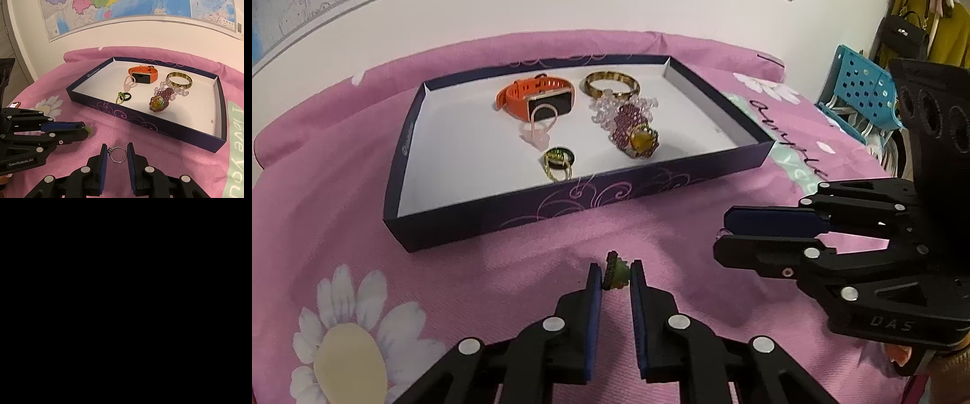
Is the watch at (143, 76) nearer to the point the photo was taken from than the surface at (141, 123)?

No.

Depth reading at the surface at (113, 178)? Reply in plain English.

I'd say 11.5 centimetres.

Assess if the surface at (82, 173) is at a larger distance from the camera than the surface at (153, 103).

No.

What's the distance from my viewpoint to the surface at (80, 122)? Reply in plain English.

The depth is 15.6 centimetres.

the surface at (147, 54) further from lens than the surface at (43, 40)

No.

